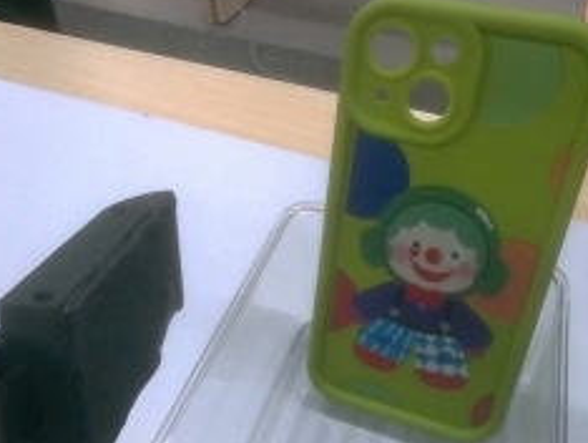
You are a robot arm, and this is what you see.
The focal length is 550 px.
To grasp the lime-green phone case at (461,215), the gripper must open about 8 centimeters.
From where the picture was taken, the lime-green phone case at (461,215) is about 17 centimeters away.
